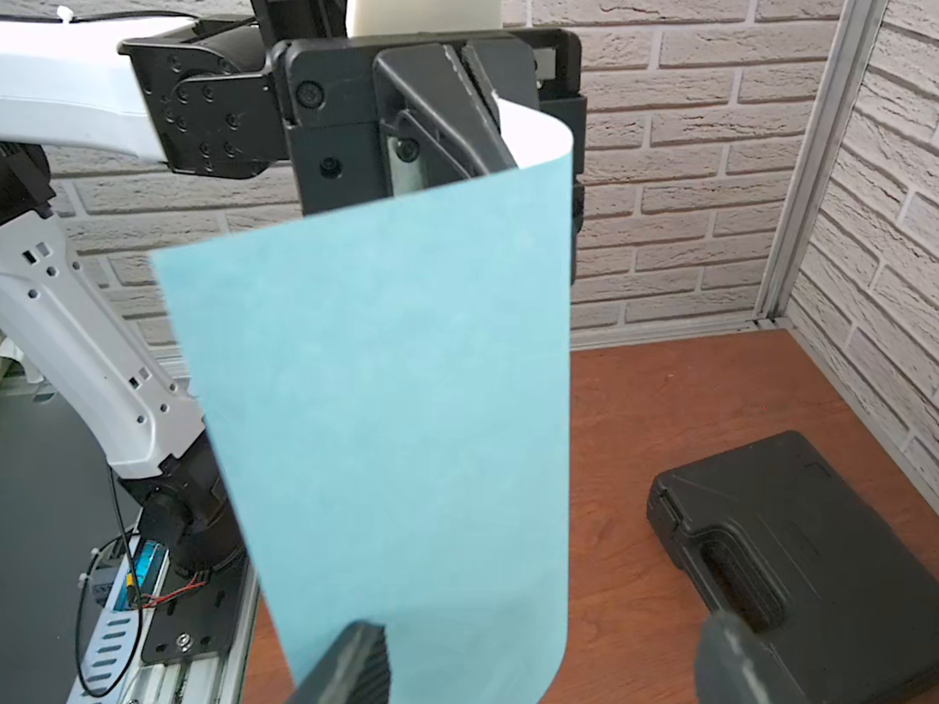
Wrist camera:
The fingertips would draw level with the paper @ column 371, row 327 after a forward move of 1.2 centimeters.
For a straight-on approach to the paper @ column 371, row 327, shift the end effector 2.7 centimeters left and 5.0 centimeters up.
